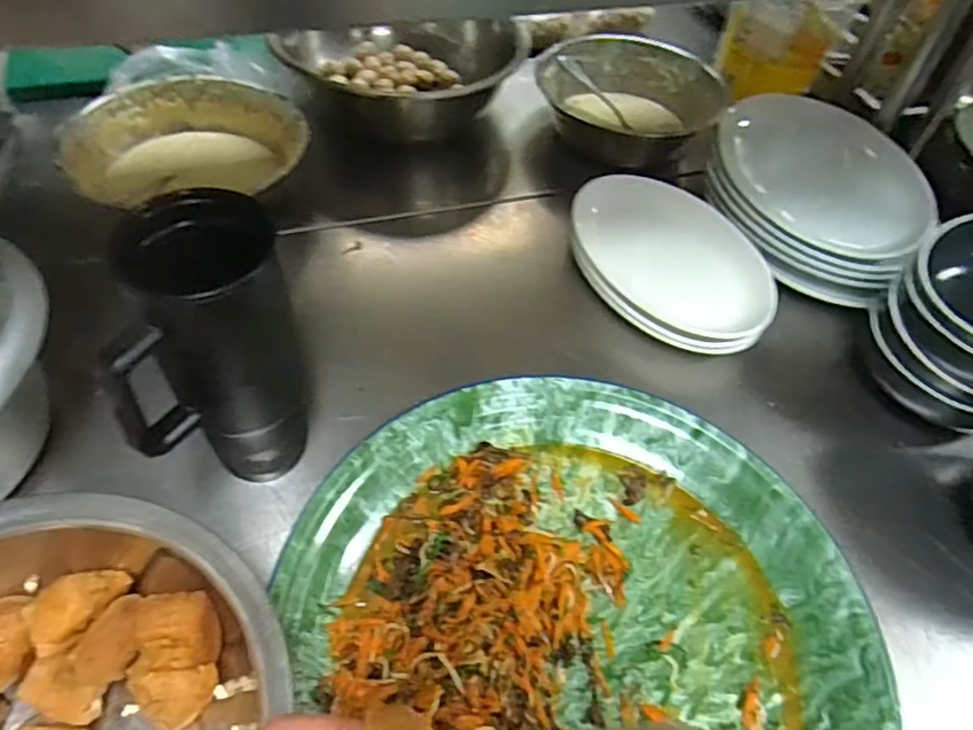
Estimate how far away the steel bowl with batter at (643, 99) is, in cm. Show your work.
Edges: (540, 92), (728, 92)
Actual size: about 26.8 cm
Size in pixels = 728 - 540 = 188 px
Focal length: about 670 px
Distance from the camera = focal length * actual size / size in pixels = 670 * 26.8 / 188 = 95.5 cm
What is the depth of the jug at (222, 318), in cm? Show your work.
Edges: (237, 192), (237, 478)
Actual size: about 20.8 cm
Size in pixels = 478 - 192 = 286 px
Distance from the camera = focal length * actual size / size in pixels = 670 * 20.8 / 286 = 48.7 cm
